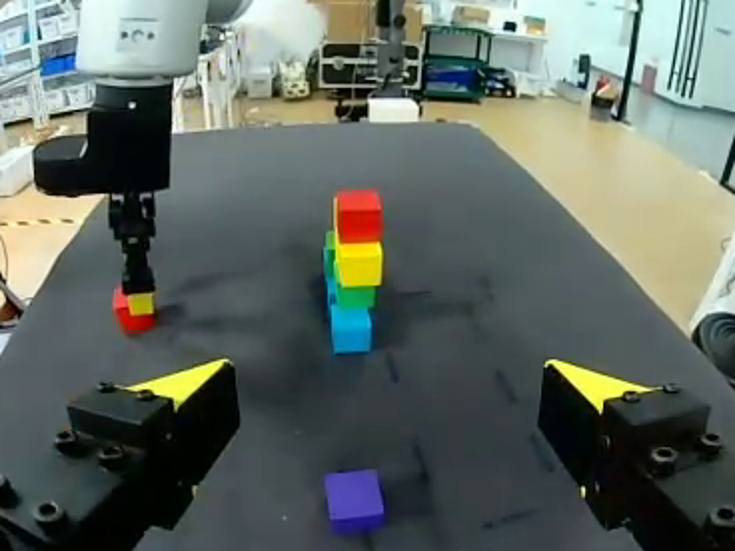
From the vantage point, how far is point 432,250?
0.467 meters

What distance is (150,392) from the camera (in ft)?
0.257

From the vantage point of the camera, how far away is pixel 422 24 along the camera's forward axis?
3275mm

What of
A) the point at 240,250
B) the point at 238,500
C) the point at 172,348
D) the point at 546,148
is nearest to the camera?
the point at 238,500

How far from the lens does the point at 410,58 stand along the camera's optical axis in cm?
344.6

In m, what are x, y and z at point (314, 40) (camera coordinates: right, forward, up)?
(-0.579, 3.764, 2.335)

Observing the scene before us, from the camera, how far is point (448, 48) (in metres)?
3.819

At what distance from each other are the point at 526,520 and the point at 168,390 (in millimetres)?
238

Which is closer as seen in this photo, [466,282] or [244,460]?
[244,460]

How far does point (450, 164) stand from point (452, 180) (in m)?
0.062

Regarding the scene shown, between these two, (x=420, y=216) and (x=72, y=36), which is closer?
(x=420, y=216)

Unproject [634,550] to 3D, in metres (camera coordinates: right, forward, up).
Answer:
(0.163, 0.190, -0.188)

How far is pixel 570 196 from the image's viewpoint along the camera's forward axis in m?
2.229

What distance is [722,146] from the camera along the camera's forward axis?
98.22 inches

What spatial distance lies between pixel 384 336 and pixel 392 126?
567 millimetres

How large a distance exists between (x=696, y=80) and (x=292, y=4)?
3.956 meters

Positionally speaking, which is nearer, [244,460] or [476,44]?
[244,460]

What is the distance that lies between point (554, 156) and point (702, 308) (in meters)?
1.764

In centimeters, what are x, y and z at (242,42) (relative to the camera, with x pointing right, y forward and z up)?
(-129.7, 361.0, 225.6)

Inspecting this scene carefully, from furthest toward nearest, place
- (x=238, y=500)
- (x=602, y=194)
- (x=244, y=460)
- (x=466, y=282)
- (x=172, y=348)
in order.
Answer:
(x=602, y=194)
(x=466, y=282)
(x=172, y=348)
(x=244, y=460)
(x=238, y=500)

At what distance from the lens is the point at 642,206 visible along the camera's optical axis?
7.024ft

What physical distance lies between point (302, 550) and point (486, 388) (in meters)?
0.184

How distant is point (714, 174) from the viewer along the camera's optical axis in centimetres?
264.0
